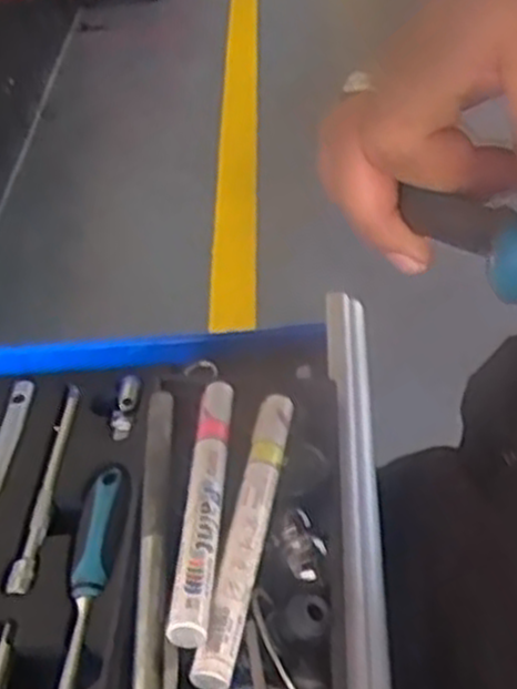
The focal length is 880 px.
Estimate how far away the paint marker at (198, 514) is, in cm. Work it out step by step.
Edge pixels: (222, 381), (183, 648)
Real size across the view ≈ 11.6 cm
Size in pixels = √((222 - 183)² + (648 - 381)²) = 270 px
Distance = focal length × real size / size in pixels = 880 × 11.6 / 270 = 37.8 cm
